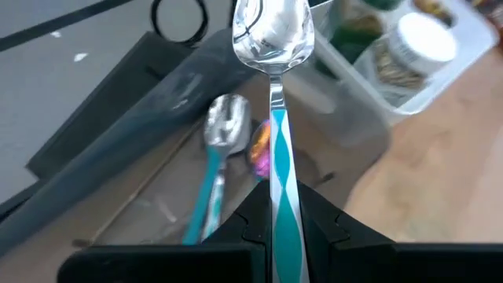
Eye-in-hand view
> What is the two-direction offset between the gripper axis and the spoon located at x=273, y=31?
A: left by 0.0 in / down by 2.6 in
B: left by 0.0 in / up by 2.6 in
B: left by 0.0 in / up by 2.6 in
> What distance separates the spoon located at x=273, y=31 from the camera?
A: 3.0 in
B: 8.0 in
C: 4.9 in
C: 4.9 in
